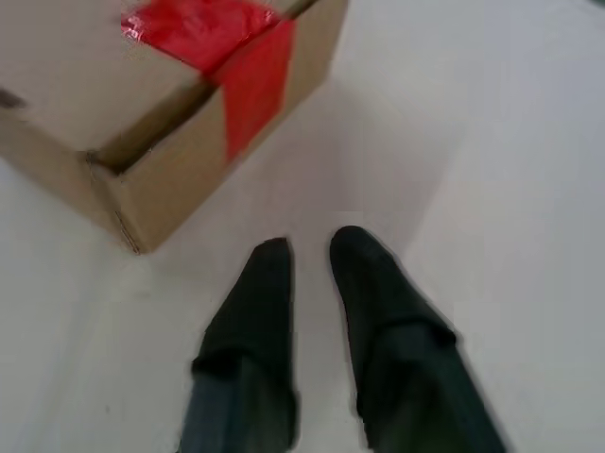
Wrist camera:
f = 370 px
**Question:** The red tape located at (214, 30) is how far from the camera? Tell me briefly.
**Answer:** Around 12.5 centimeters.

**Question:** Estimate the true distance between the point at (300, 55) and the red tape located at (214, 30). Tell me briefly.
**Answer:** 4.6 centimeters

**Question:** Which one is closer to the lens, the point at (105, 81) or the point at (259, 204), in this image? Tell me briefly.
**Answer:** The point at (105, 81) is nearer the lens.

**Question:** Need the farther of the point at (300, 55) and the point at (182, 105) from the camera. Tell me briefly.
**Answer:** The point at (300, 55) sits farther back.

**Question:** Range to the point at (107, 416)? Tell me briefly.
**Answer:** 11.4 centimeters or so.

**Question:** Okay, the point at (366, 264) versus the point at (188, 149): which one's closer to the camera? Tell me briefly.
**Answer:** The point at (366, 264).

